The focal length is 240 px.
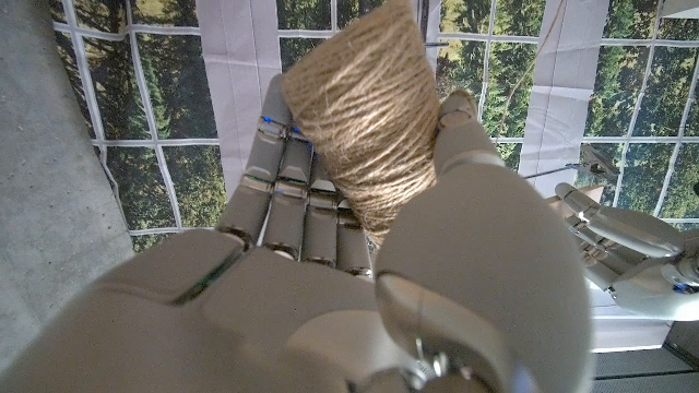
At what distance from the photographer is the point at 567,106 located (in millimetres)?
580

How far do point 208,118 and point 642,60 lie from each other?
1.006m

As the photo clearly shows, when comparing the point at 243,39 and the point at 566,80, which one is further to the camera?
the point at 566,80

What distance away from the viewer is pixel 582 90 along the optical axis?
0.574 m

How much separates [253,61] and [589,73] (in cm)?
76.1

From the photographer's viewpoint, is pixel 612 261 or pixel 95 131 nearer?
pixel 612 261

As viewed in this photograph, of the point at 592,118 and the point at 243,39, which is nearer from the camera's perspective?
the point at 243,39

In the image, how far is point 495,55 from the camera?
536 millimetres

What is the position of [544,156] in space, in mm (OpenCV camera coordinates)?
(475, -111, 605)

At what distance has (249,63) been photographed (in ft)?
1.685

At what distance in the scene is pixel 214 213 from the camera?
604 mm

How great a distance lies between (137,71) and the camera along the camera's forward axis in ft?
1.627

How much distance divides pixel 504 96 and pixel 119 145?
0.872 m

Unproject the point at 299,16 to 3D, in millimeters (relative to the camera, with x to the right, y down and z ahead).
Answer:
(-110, -354, 495)

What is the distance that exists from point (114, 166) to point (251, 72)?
37.2 cm

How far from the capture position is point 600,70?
1.857 ft

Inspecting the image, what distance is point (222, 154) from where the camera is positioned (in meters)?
0.565

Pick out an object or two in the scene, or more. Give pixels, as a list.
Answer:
- cone-shaped spool (366, 110)
